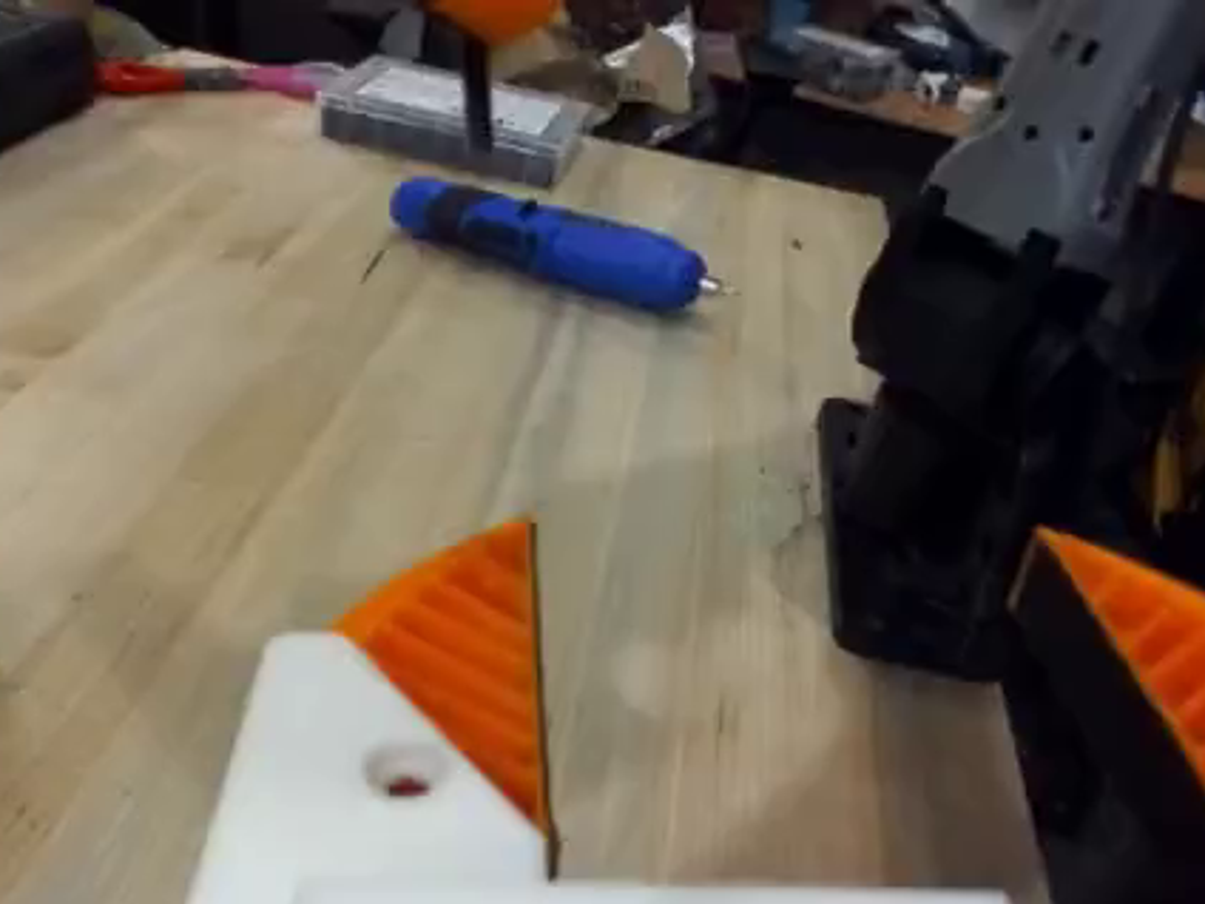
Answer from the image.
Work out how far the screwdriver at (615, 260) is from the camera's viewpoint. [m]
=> around 0.627m
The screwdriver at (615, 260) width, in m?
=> around 0.043m
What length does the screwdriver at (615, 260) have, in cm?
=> around 22.0cm
